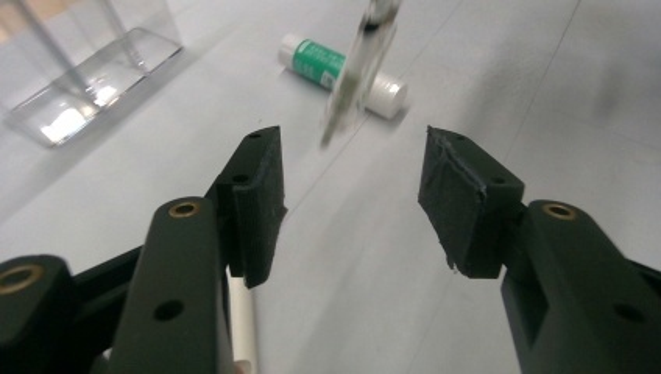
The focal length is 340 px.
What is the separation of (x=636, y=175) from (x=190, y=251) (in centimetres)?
26.0

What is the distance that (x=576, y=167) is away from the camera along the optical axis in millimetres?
210

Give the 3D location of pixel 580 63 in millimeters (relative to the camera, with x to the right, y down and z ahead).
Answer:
(201, -98, 267)

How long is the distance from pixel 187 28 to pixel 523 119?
277 millimetres

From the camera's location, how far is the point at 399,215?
192mm

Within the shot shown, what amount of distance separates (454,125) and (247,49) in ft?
0.568

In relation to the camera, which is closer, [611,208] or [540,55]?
[611,208]

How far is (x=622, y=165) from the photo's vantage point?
0.693 ft

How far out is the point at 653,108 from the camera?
0.782 feet

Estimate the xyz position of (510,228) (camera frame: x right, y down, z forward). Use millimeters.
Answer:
(42, 10, 77)

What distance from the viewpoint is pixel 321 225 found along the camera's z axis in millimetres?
189

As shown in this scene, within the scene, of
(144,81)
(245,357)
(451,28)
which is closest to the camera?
(245,357)

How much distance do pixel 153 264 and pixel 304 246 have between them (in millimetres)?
122

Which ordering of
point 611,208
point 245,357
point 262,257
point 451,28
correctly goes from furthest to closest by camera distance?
point 451,28 → point 611,208 → point 245,357 → point 262,257

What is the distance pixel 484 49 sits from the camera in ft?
0.905

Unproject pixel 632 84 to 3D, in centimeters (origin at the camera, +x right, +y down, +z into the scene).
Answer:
(22.8, -7.6, 25.2)

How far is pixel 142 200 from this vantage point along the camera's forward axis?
0.198 metres

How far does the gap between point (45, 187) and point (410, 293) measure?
0.726ft

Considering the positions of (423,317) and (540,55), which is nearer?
(423,317)

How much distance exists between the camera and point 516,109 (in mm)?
238

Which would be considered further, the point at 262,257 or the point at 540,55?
the point at 540,55

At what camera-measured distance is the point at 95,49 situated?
0.213 metres

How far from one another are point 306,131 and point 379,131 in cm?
4.9
